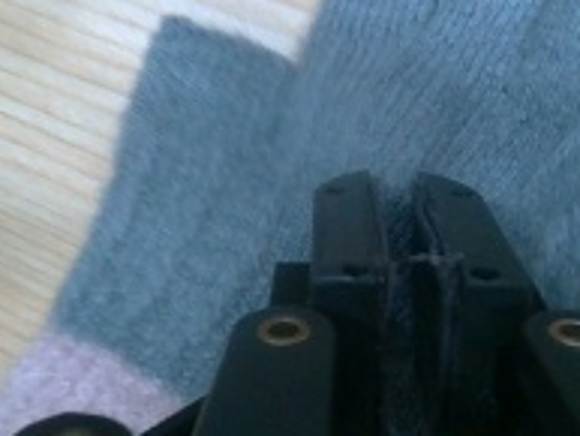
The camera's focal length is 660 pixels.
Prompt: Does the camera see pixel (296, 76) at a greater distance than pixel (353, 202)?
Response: Yes

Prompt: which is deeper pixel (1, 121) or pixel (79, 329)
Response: The farther one is pixel (1, 121).

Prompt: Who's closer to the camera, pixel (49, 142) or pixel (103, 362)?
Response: The closer one is pixel (103, 362).

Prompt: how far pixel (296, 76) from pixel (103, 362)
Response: Estimated: 0.055 metres.

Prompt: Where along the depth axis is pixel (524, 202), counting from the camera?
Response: 0.095 metres from the camera.

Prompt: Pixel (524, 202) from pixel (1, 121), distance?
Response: Roughly 0.112 metres in a straight line.

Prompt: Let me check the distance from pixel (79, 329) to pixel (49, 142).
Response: My estimate is 0.055 metres.

